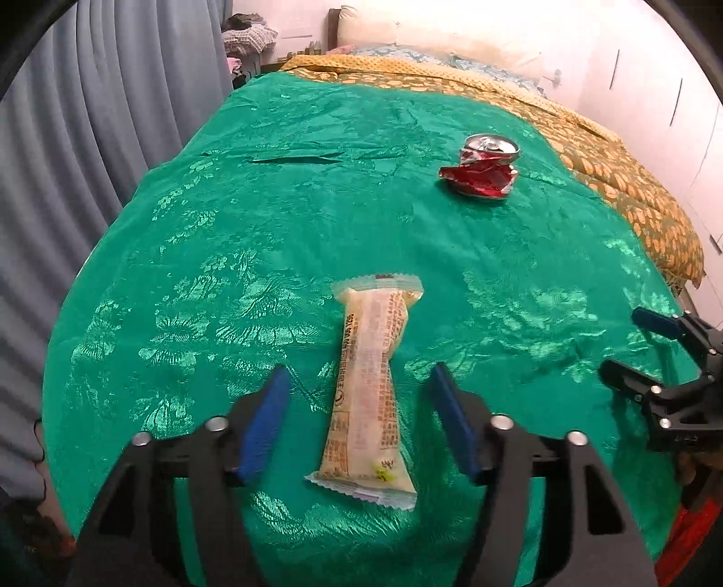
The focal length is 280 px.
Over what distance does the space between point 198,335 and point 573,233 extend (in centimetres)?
33.9

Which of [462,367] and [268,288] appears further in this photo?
[268,288]

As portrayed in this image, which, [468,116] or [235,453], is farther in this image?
[468,116]

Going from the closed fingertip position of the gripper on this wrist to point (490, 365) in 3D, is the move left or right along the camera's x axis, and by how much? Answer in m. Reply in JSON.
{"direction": "right", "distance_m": 0.069}

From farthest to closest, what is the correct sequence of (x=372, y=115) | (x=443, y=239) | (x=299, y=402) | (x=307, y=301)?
(x=372, y=115), (x=443, y=239), (x=307, y=301), (x=299, y=402)

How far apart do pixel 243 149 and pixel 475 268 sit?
0.285 meters

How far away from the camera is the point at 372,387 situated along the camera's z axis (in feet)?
0.334

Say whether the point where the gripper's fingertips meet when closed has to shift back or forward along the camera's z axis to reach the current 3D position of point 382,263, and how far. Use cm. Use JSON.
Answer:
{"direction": "forward", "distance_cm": 4.2}

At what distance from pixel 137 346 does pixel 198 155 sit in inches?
10.13

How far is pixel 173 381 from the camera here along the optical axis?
0.117m

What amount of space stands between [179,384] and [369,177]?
22.6 centimetres

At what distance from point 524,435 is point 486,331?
86mm

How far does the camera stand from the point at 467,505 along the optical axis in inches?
3.55

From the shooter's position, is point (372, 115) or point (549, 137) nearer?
point (372, 115)

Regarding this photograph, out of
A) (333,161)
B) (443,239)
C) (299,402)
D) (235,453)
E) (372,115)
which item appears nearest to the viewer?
(235,453)

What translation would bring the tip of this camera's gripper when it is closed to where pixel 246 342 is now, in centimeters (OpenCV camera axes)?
(-6.0, -1.4, 0.5)

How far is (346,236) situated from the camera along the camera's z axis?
18.8 cm

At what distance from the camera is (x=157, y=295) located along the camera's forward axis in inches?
5.86

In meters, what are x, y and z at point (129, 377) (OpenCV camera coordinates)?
(-0.135, 0.043, 0.114)

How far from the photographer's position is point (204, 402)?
11.3 centimetres

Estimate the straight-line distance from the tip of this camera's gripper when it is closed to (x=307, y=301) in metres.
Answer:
0.051

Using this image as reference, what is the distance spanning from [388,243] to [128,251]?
21.8 cm

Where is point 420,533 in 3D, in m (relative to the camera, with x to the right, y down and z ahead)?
(0.025, 0.096, 0.083)

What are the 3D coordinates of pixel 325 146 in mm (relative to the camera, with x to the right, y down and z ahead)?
(-41, -179, 280)

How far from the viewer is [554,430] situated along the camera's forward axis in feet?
0.355

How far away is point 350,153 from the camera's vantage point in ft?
0.886

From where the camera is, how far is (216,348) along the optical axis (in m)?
0.132
